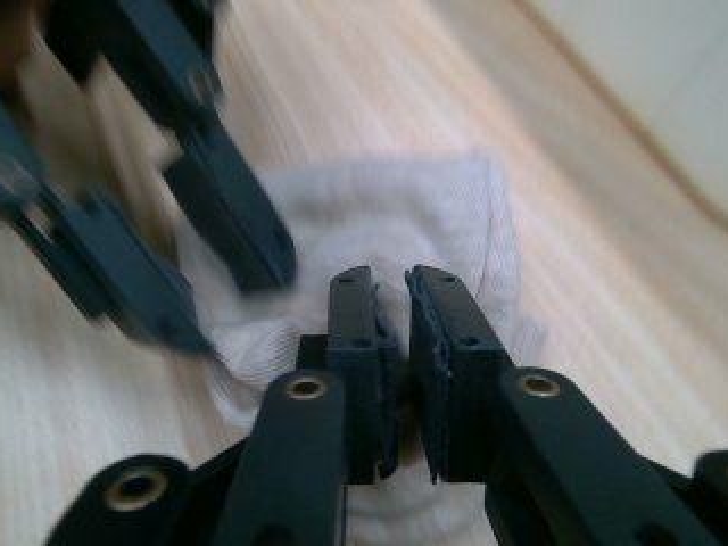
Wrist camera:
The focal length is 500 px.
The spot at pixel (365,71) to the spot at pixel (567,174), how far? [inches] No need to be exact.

about 3 in

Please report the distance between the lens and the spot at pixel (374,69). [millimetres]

about 191 mm

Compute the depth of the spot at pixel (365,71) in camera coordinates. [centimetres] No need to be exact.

about 19 cm

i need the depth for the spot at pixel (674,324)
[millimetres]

about 149 mm

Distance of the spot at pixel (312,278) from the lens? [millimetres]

about 106 mm

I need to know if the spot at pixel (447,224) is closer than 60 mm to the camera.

no

